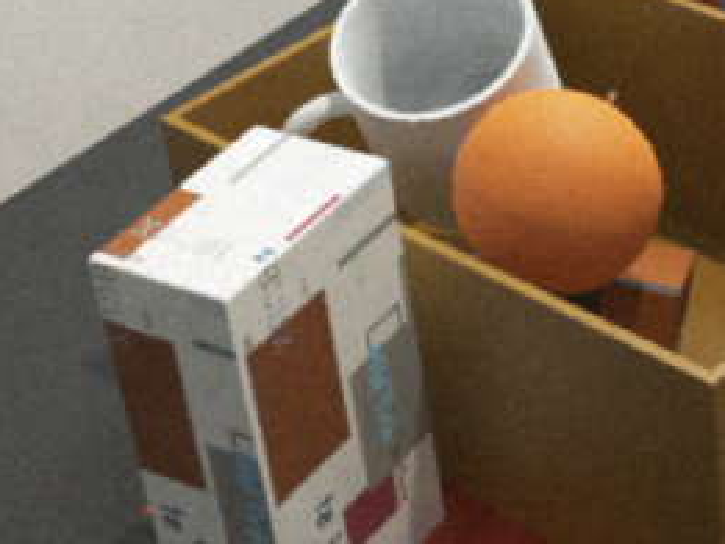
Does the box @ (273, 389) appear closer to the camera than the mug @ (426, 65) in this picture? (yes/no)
yes

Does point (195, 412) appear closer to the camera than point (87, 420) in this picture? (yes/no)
yes

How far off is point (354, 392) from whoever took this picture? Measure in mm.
857 mm

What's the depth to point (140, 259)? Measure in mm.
807 mm

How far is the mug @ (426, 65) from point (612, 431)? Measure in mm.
240 mm

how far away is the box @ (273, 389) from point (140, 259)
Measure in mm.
64 mm

